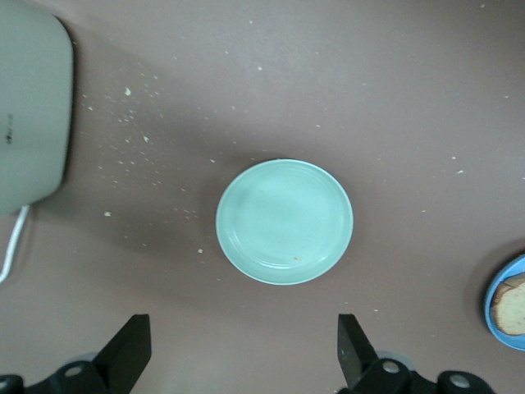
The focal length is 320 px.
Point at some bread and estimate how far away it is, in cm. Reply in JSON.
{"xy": [509, 295], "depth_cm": 50.5}
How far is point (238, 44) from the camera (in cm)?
41.2
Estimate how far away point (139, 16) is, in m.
0.40
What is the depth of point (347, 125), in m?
0.45
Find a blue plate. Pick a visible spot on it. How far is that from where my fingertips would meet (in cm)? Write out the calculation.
Where the fingertips would meet: pixel (245, 320), depth: about 16.4 cm
Blue plate: pixel (285, 222), depth: about 48.7 cm
Forward = object depth - fingertip depth = 48.7 - 16.4 = 32.3 cm
Right of the fingertips: about 4.1 cm
Down from the fingertips: about -3.0 cm
Distance = sqrt(forward^2 + right^2 + down^2) = sqrt(32.3^2 + 4.1^2 + (-3.0)^2) = 32.7 cm
